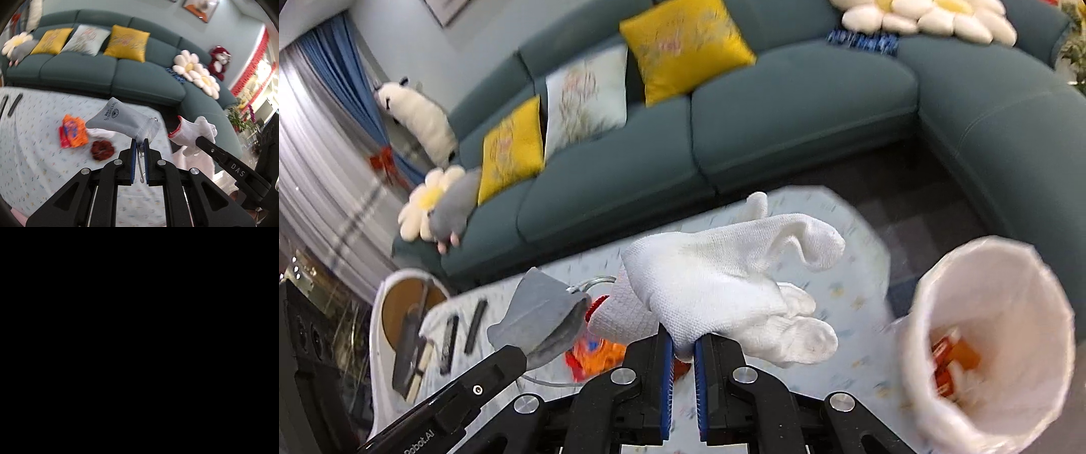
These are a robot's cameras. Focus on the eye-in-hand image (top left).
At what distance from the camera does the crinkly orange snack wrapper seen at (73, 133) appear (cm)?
It's about 30.2 cm away.

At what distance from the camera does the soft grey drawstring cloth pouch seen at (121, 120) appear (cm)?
It's about 14.4 cm away.

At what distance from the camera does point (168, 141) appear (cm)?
It's about 46.9 cm away.

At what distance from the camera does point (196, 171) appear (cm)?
It's about 6.6 cm away.

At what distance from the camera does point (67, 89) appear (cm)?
It's about 77.6 cm away.

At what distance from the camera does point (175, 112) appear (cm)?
It's about 137.0 cm away.

